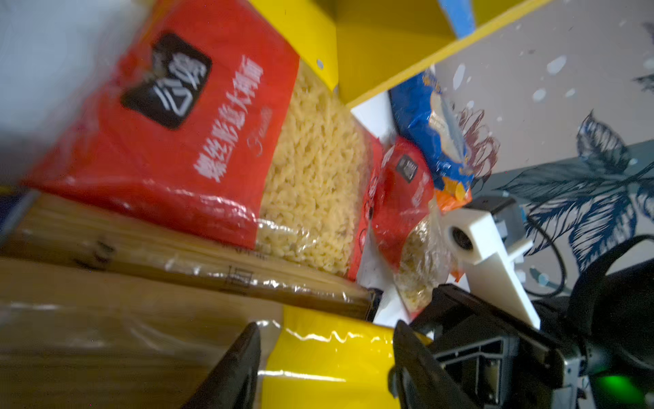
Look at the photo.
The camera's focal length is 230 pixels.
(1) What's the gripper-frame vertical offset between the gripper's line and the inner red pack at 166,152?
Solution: That's 5.8 cm up, gripper frame.
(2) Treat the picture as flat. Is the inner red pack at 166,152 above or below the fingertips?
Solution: The inner red pack at 166,152 appears above the fingertips in the picture.
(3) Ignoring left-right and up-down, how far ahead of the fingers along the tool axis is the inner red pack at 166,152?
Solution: 4.4 cm ahead.
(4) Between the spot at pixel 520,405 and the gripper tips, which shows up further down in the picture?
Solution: The spot at pixel 520,405 is further down in the picture.
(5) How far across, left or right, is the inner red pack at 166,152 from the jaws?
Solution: Best guess: 7.3 cm to the left.
